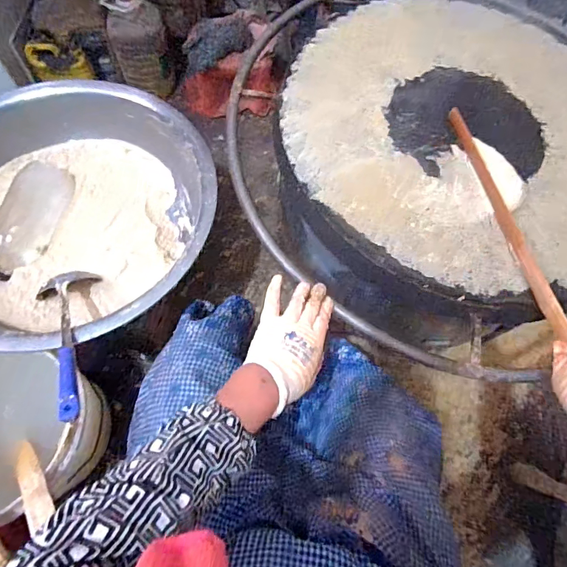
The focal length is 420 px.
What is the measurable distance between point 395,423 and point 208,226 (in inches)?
17.07

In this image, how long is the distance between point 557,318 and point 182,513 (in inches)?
19.17

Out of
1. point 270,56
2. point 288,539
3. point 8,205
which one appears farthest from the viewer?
point 270,56

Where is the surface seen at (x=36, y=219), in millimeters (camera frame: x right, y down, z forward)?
(-471, -127, 819)

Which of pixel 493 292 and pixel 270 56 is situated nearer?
pixel 493 292

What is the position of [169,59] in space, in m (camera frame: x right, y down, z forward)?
(-0.344, -0.682, 1.237)

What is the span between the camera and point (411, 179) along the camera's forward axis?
62.7cm

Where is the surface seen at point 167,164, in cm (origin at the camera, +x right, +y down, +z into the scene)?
(-24.8, -26.0, 90.0)

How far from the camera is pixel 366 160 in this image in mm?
632

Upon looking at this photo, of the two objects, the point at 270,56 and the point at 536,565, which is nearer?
the point at 536,565

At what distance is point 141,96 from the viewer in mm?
814

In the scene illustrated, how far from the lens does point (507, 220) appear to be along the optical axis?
0.589m

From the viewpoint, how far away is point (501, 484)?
0.996m

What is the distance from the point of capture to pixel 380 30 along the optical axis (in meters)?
0.744

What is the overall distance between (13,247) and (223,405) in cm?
59.9

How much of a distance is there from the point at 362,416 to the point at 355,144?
40.8cm

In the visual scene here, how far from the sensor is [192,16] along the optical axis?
3.805ft

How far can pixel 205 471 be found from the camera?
0.391 metres

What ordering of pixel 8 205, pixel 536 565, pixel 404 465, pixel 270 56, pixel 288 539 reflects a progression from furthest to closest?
1. pixel 270 56
2. pixel 536 565
3. pixel 8 205
4. pixel 404 465
5. pixel 288 539

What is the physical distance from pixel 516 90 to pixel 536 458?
0.843 metres

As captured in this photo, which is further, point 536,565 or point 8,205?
point 536,565

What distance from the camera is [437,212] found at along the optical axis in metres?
0.610

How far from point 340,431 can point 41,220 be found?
0.672m
